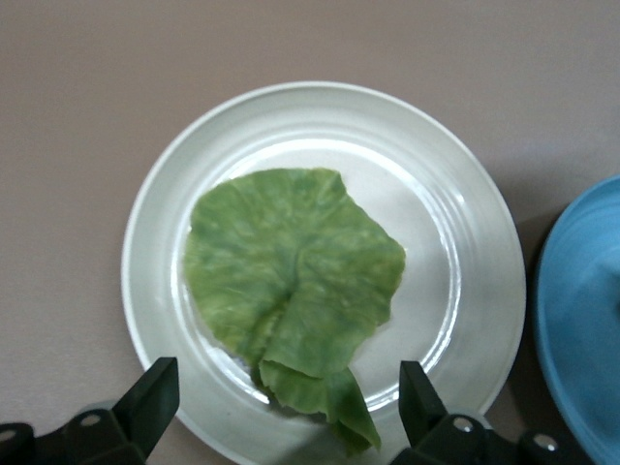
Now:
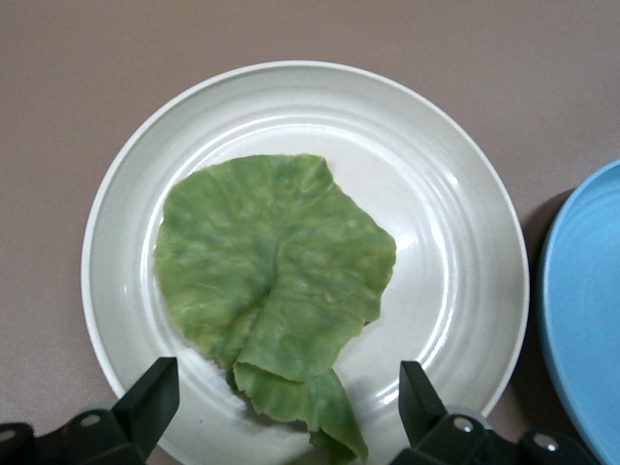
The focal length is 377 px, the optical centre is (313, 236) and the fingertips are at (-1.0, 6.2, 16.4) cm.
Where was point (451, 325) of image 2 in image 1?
[455, 327]
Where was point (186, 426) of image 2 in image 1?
[217, 418]
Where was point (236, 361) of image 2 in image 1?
[262, 359]
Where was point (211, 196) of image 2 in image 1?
[235, 206]
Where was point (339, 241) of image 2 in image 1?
[353, 250]
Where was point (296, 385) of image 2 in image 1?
[317, 380]
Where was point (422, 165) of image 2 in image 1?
[428, 179]
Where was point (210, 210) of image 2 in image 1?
[235, 220]
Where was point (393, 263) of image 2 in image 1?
[402, 270]
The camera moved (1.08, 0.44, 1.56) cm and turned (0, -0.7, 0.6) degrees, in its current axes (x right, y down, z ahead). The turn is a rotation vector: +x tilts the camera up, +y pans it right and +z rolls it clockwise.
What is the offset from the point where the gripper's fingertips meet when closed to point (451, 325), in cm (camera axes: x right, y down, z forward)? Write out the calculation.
Match in image 1: (455, 327)
Lens distortion: small
With the camera's turn undone = (455, 327) rotated by (0, 0.7, -0.6) degrees = (461, 326)
Shift in x = 461 - 451 = 10 px
Pixels from centre = 461 - 313 = 148 px
Depth = (focal length · move right - pixels from centre · move ahead) / shift = (377 · 1.08 - 148 · 1.56) / 10 = (407.16 - 230.88) / 10 = 176.28 / 10 = 17.6 cm
Right of the camera = (x - centre x) · depth / focal length = (451 - 313) · 17.6 / 377 = 6.4 cm
Down from the camera = (y - centre y) · depth / focal length = (325 - 236) · 17.6 / 377 = 4.2 cm
Offset = (right, down, depth) - fingertips = (6.4, 4.2, 17.6) - (-1.0, 6.2, 16.4) = (7.4, -2.0, 1.2) cm
Would closing now pinch that exact spot? no
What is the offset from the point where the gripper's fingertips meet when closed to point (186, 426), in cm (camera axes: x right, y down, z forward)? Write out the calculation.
Match in image 1: (217, 418)
Lens distortion: small
With the camera's turn undone = (217, 418) rotated by (0, 0.7, -0.6) degrees = (224, 418)
Shift in x = 224 - 186 = 38 px
Pixels from centre = 224 - 313 = -89 px
Depth = (focal length · move right - pixels from centre · move ahead) / shift = (377 · 1.08 - (-89) · 1.56) / 38 = (407.16 - (-138.84)) / 38 = 546 / 38 = 14.4 cm
Right of the camera = (x - centre x) · depth / focal length = (186 - 313) · 14.4 / 377 = -4.9 cm
Down from the camera = (y - centre y) · depth / focal length = (426 - 236) · 14.4 / 377 = 7.3 cm
Offset = (right, down, depth) - fingertips = (-4.9, 7.3, 14.4) - (-1.0, 6.2, 16.4) = (-3.9, 1.1, -2.0) cm
Would closing now pinch that exact spot? maybe
